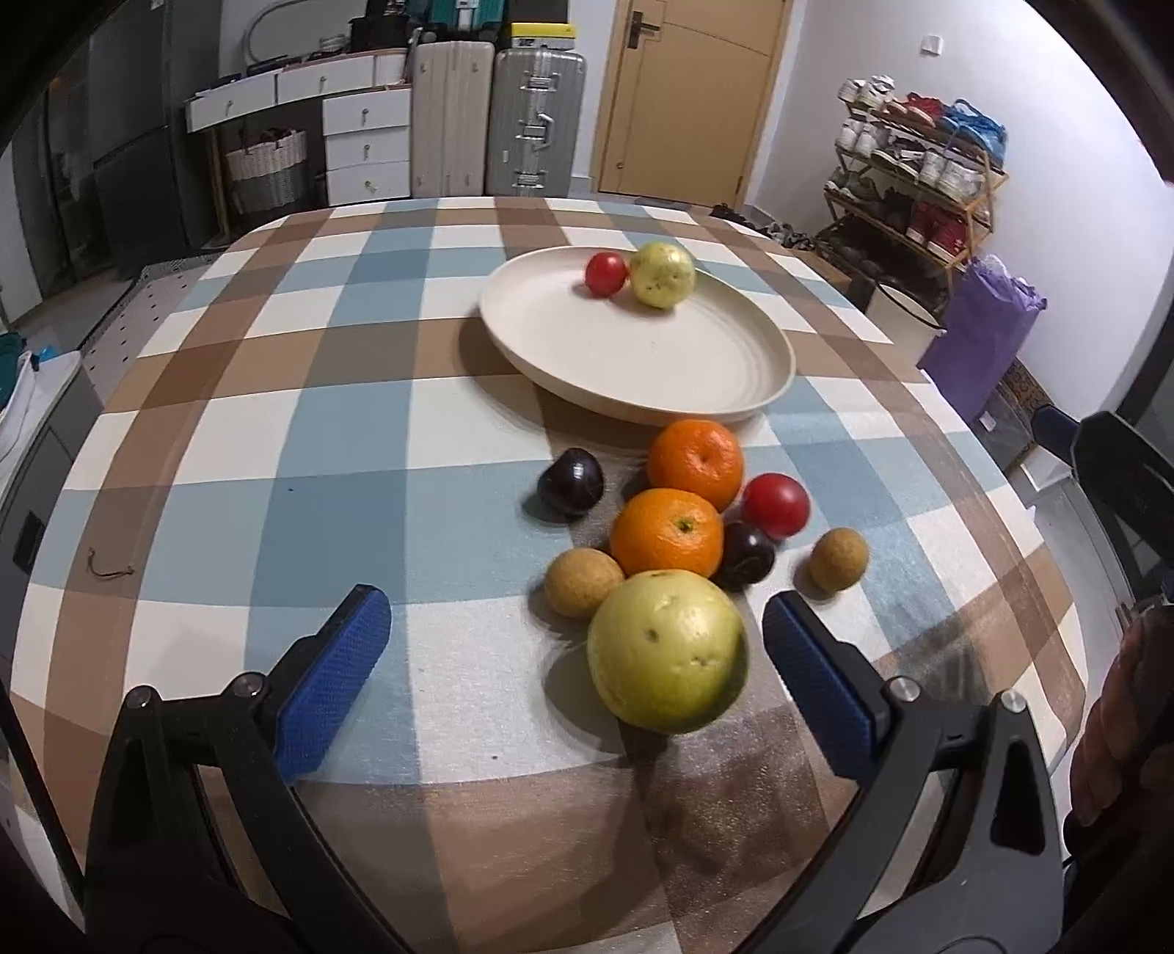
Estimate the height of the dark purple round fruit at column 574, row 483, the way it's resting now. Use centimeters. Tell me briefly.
Its top is 2.2 cm up.
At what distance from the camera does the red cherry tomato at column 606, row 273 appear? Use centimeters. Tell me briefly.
Depth: 29.6 cm.
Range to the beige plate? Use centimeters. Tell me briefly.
28.1 cm, roughly.
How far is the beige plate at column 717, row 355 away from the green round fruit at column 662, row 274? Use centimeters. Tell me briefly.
Estimated: 6.5 cm.
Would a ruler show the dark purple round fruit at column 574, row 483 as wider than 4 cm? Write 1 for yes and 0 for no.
0
